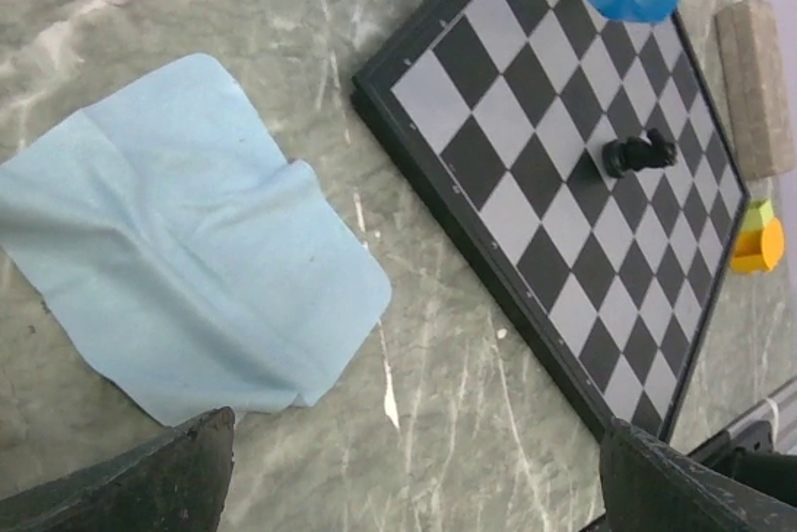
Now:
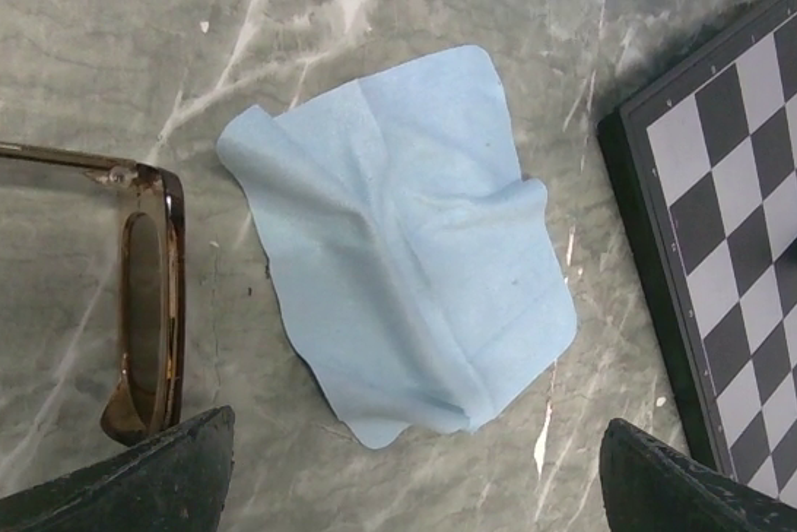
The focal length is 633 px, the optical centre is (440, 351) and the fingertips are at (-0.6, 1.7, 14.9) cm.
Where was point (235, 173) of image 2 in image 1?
out of view
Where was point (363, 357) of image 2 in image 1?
[171, 362]
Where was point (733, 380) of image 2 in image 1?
[559, 296]
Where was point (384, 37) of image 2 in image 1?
[99, 65]
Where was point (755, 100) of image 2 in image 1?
[496, 42]
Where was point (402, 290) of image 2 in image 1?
[189, 291]
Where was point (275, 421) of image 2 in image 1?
[99, 444]
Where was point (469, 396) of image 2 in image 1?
[297, 374]
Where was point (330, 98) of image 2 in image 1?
[58, 133]
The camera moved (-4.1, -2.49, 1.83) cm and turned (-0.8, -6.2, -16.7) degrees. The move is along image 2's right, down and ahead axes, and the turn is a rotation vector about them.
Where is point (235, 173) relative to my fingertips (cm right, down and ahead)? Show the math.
In image 1: out of view, so can't triangulate
Estimated depth: about 17.0 cm
Right of the camera = (x - centre x) * depth / focal length = (235 - 440) * 17.0 / 633 = -5.5 cm
Down from the camera = (y - centre y) * depth / focal length = (173 - 351) * 17.0 / 633 = -4.8 cm
From the fingertips = (right, down, depth) - fingertips = (-5.5, -4.8, 17.0) - (-0.6, 1.7, 14.9) = (-4.9, -6.5, 2.1) cm
Is that point where the fingertips would close? no
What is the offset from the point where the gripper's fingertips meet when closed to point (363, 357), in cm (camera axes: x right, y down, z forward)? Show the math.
In image 1: (171, 362)
Lens distortion: small
Corrected for the turn = (171, 362) rotated by (0.8, 6.2, 16.7) degrees = (257, 288)
Shift in x = 257 - 363 = -106 px
Pixels from centre = 257 - 440 = -183 px
Depth = (focal length * move right - pixels from centre * move ahead) / shift = (633 * (-4.1) - (-183) * 1.83) / (-106) = (-2595.3 - (-334.89)) / (-106) = -2260.41 / (-106) = 21.3 cm
Right of the camera = (x - centre x) * depth / focal length = (363 - 440) * 21.3 / 633 = -2.6 cm
Down from the camera = (y - centre y) * depth / focal length = (357 - 351) * 21.3 / 633 = 0.2 cm
From the fingertips = (right, down, depth) - fingertips = (-2.6, 0.2, 21.3) - (-0.6, 1.7, 14.9) = (-2.0, -1.5, 6.4) cm
Is that point where the fingertips would close? no
